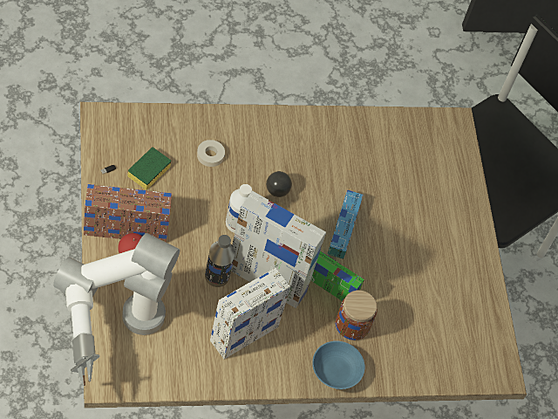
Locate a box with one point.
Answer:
(275, 245)

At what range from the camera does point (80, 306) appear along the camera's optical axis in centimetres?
318.3

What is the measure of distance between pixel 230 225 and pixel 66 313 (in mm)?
1078

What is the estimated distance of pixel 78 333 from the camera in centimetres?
315.2

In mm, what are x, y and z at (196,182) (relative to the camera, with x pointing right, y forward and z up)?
(-212, 3611, 68)

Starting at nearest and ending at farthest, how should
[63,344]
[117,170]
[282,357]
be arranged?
1. [282,357]
2. [117,170]
3. [63,344]

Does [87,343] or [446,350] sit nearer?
[87,343]

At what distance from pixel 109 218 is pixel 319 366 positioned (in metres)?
0.621

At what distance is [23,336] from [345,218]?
1.294 m

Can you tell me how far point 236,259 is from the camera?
11.253 ft

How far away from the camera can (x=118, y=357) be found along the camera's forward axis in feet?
10.886

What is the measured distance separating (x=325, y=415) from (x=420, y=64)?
1.472 meters

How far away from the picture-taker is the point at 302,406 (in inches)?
171.69

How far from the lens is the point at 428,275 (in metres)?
3.561

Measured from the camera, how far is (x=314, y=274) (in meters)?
3.473

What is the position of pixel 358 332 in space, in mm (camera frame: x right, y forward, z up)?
(192, 3390, -295)

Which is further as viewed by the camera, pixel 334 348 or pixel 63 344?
pixel 63 344

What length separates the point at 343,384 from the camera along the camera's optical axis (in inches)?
131.99
